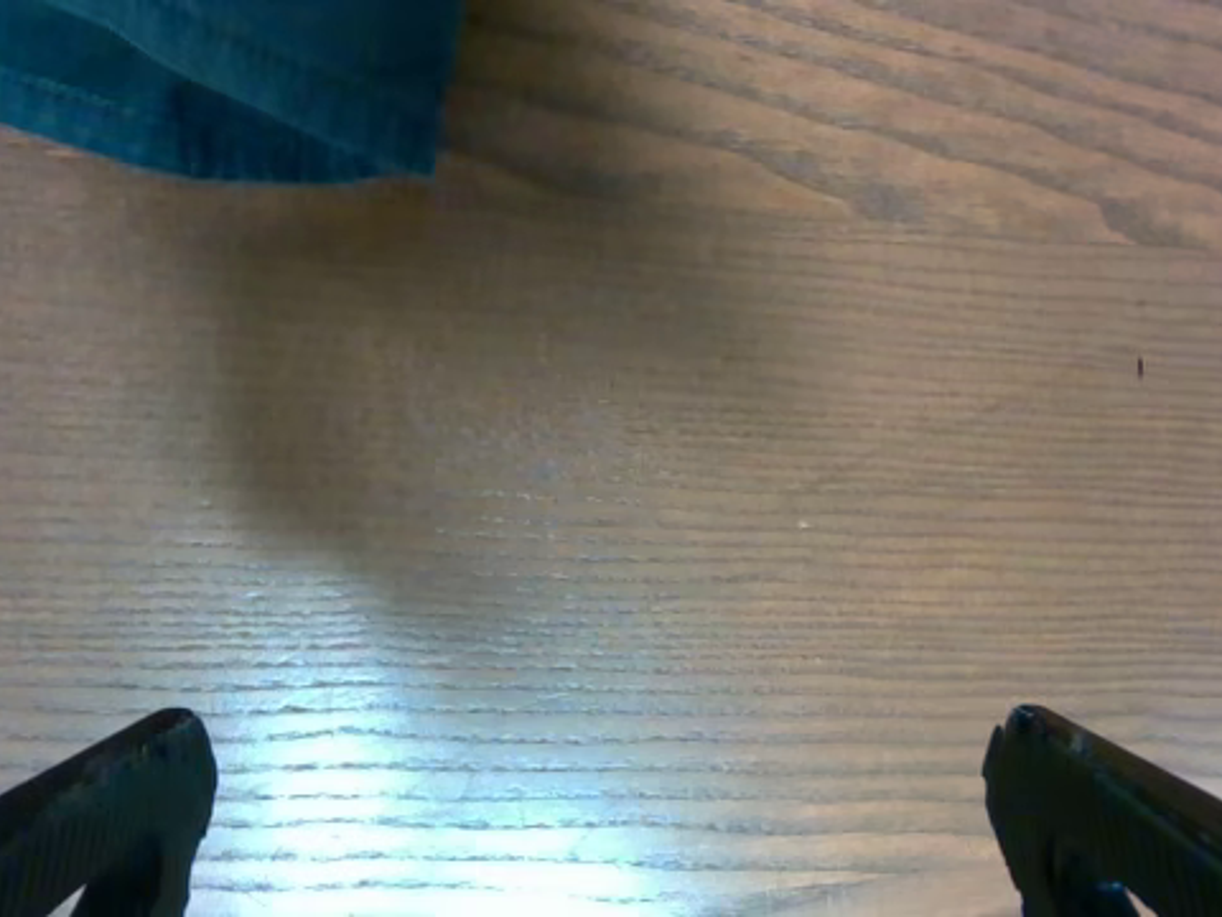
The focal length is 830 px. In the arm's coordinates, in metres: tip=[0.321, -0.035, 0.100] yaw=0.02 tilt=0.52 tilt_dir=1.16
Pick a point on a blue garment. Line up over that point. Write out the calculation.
Blue garment: at (260, 90)
Spot straight below the gripper: (496, 602)
Error right in the picture ≈ -0.052 m
Error up in the picture ≈ 0.109 m
Picture right, in the arm's axes = (cos(yaw), sin(yaw)) = (cos(0.02), sin(0.02)) = (1.000, 0.020)
Picture up, in the arm's axes = (-sin(yaw), cos(yaw)) = (-0.020, 1.000)
Move = error right · picture right + error up · picture up = -0.052 · (1.000, 0.020) + 0.109 · (-0.020, 1.000) = (-0.054, 0.108) m
Goal = tip + move = (0.321, -0.035) + (-0.054, 0.108) = (0.267, 0.073) m
Length of the move = √((-0.054)² + 0.108²) = 0.121 m
Already lined up (within 0.02 m)? 0.121 ≥ 0.02, so no
